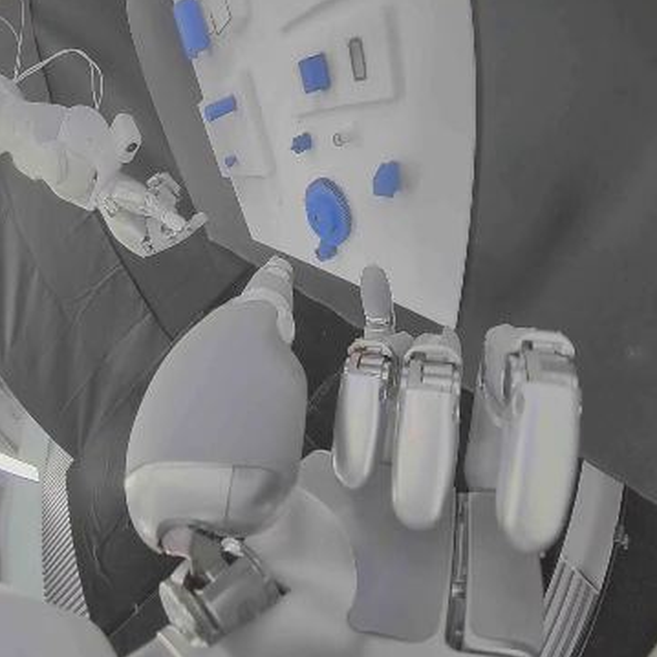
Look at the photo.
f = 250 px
What's the straight distance from the gear @ x=326, y=211 over to the point at x=193, y=306? Tell me briefly. Looks like 1.369 metres.
By how much does the camera's distance to the point at x=193, y=306 exceed its distance to the point at x=398, y=132? Tell me briefly. By about 1.190 metres.
What is the distance between the camera and the gear @ x=326, y=211? Tell me briefly. Roughly 0.236 metres.
Which of these two is further from the camera: the point at x=420, y=246, the point at x=178, y=107? Tell me briefly. Farther: the point at x=178, y=107
depth from camera for the point at x=418, y=150
Tell me briefly. 0.155 metres from the camera.
Say how far the point at x=398, y=132 is from the point at x=394, y=249. Tell me briefly. Estimated: 0.091 metres.
What's the depth to the point at x=394, y=249? Answer in a sentence. I'd estimate 0.228 metres.
